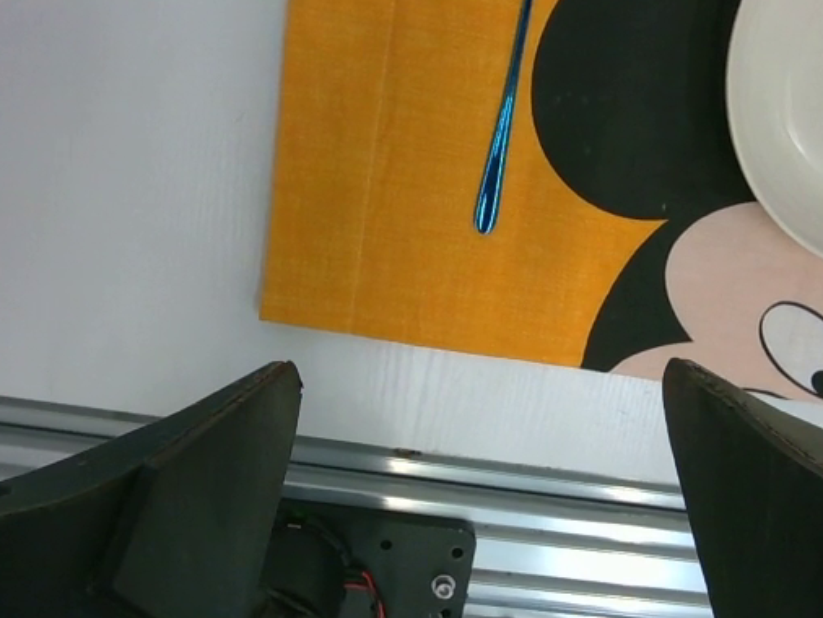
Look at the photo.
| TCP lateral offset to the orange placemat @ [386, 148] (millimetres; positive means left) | 46 |
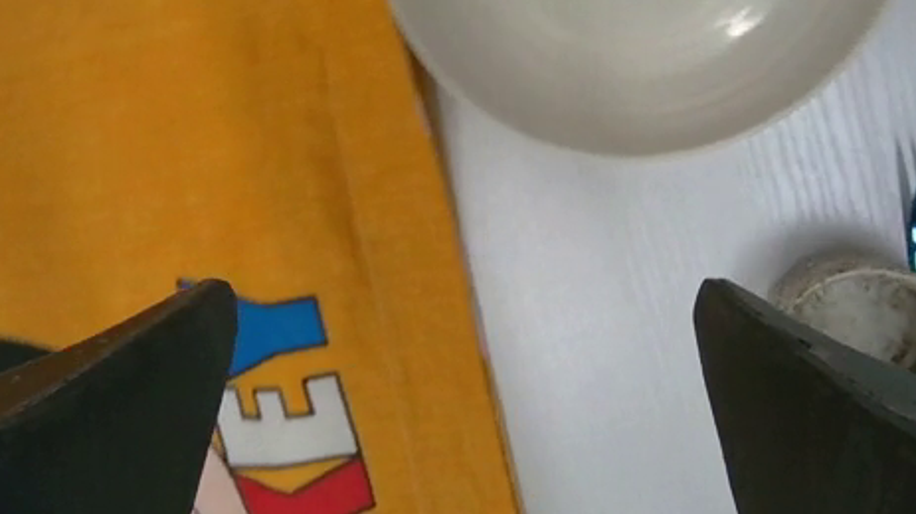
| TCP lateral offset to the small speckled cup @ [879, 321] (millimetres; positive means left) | -167 |
